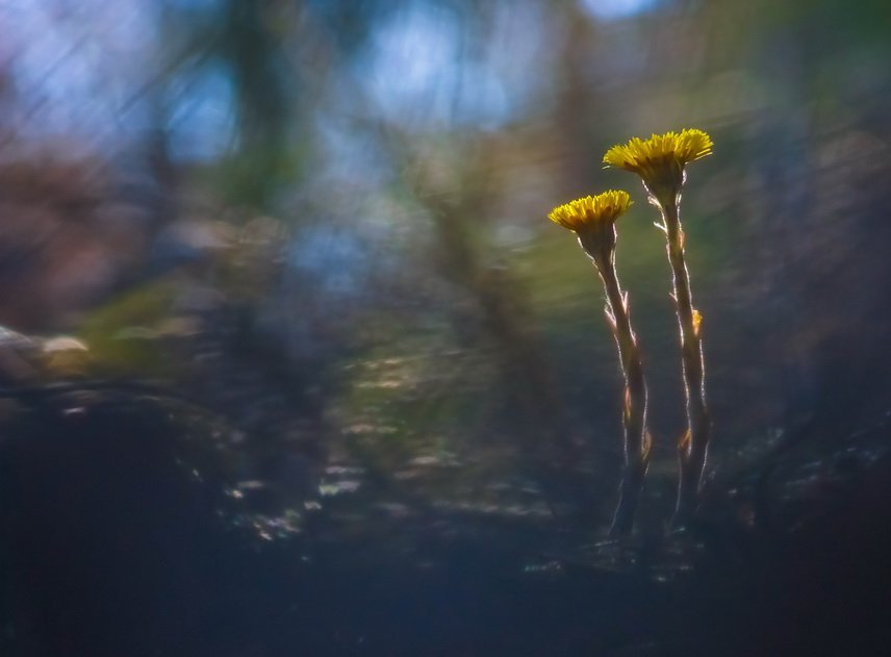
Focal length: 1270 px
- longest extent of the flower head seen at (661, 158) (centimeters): 3
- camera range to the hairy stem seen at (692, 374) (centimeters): 33
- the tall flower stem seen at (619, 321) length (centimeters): 9
